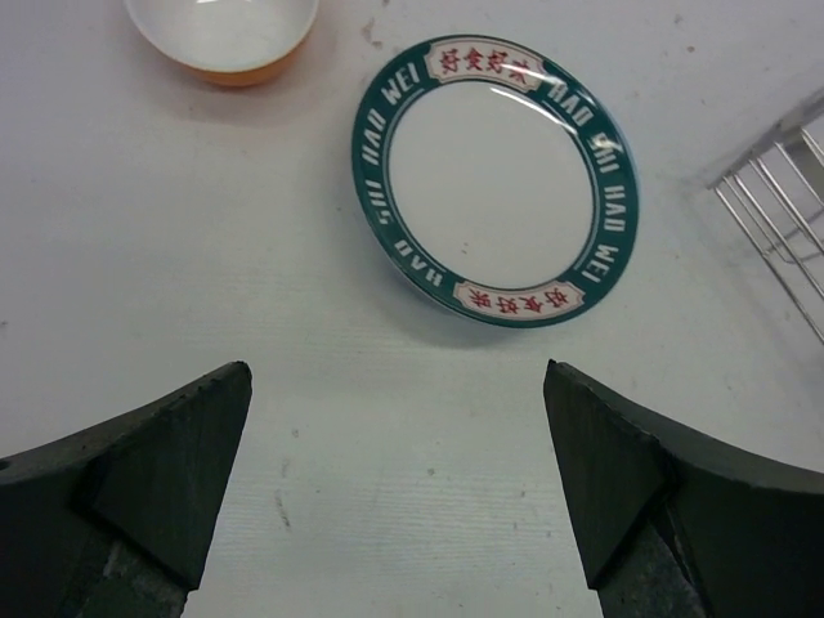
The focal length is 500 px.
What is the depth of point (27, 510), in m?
0.07
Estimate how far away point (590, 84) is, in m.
0.39
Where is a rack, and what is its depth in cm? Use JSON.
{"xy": [786, 206], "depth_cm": 40.1}
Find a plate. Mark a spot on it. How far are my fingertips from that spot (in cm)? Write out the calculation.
Where the fingertips would meet: at (392, 396), depth ≈ 14.8 cm
Plate: at (496, 180), depth ≈ 35.0 cm
Forward = object depth - fingertip depth = 35.0 - 14.8 = 20.2 cm
Right of the fingertips ≈ 6.1 cm
Down from the fingertips ≈ -11.7 cm
Total distance = √(forward² + right² + down²) = √(20.2² + 6.1² + (-11.7)²) = 24.1 cm
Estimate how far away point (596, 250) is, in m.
0.34
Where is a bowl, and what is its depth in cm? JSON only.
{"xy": [222, 39], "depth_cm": 34.6}
